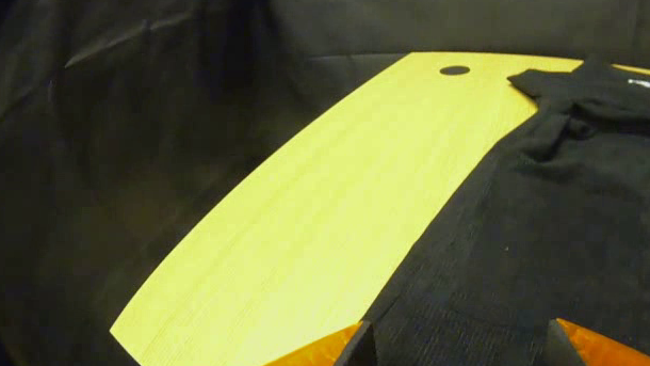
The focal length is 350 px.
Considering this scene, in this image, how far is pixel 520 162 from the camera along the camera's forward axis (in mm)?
248

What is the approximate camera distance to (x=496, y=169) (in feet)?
0.832

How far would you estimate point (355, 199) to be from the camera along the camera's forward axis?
0.289m

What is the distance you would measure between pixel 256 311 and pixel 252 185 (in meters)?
0.169

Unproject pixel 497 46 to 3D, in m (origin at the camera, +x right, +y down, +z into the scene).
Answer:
(0.331, -0.331, 0.584)

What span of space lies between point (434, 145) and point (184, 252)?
0.273 meters

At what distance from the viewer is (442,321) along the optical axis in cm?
16.5

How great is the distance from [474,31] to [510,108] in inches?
14.30

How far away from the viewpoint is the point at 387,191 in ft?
0.937

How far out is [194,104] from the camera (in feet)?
2.029

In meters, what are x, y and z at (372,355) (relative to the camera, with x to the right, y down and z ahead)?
(0.015, 0.090, 0.138)

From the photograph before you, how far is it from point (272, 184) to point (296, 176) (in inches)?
1.08

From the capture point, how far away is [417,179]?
286mm

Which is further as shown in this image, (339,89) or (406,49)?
(339,89)

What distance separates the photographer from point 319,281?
228 mm

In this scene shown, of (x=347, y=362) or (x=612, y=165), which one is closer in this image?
(x=347, y=362)
